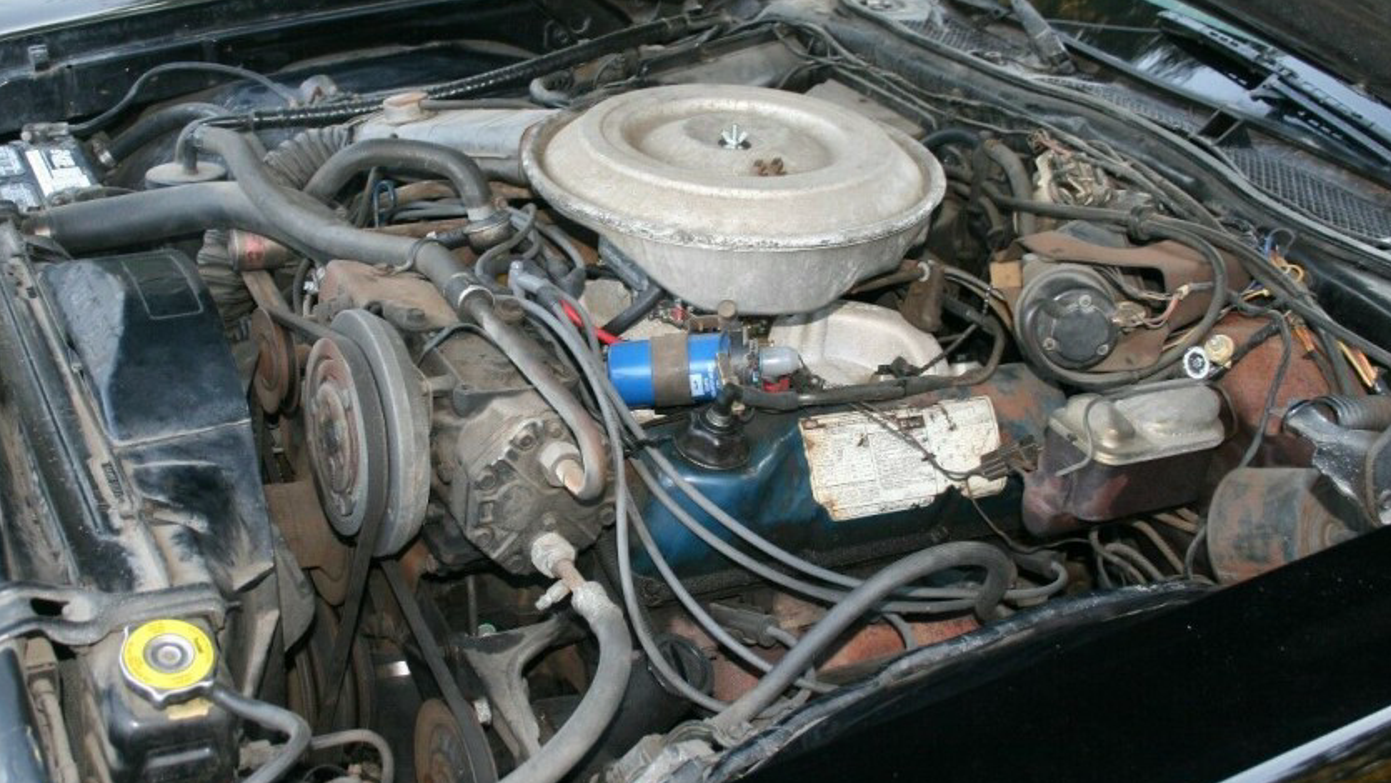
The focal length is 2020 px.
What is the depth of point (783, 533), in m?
1.82
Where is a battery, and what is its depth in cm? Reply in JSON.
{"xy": [15, 170], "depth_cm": 215.2}
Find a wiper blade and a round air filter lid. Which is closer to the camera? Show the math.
Wiper blade: pixel (1306, 97), depth ≈ 210.5 cm
Round air filter lid: pixel (738, 190), depth ≈ 177.4 cm
Depths: 177.4 < 210.5
Answer: round air filter lid
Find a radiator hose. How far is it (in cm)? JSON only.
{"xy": [329, 242], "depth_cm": 189.6}
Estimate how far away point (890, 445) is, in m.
1.82
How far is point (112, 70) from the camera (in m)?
2.39
